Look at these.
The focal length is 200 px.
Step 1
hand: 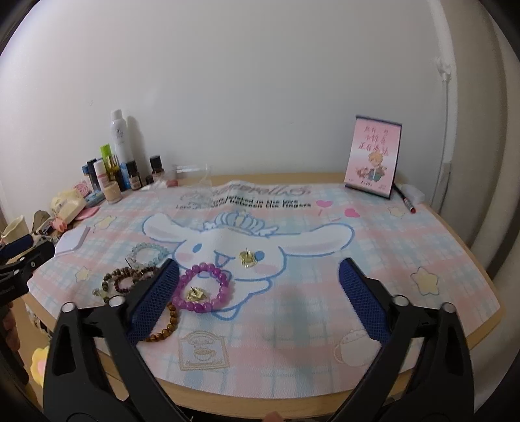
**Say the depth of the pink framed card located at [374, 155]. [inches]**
13.4 inches or so.

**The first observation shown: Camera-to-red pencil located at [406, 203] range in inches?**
About 12.7 inches.

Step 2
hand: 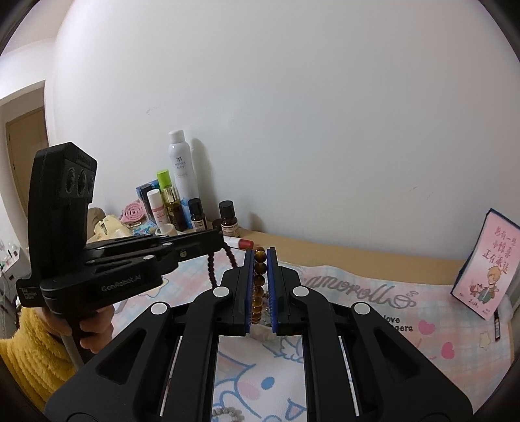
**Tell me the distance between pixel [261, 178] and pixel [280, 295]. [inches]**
Close to 13.5 inches.

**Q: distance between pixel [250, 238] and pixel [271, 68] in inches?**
13.7 inches or so.

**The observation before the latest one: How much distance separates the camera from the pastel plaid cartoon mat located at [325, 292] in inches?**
Around 7.6 inches.

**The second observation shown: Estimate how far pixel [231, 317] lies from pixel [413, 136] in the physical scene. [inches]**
Roughly 14.0 inches.

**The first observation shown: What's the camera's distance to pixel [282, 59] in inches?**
Somewhere near 15.3 inches.

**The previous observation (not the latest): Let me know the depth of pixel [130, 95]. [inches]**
It's 16.9 inches away.

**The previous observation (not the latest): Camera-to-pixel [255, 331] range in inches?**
Estimated at 6.3 inches.

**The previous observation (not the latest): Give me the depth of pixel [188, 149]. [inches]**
Somewhere near 20.1 inches.

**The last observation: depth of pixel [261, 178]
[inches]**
Close to 16.1 inches.

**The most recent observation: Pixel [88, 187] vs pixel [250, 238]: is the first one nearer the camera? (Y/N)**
Y

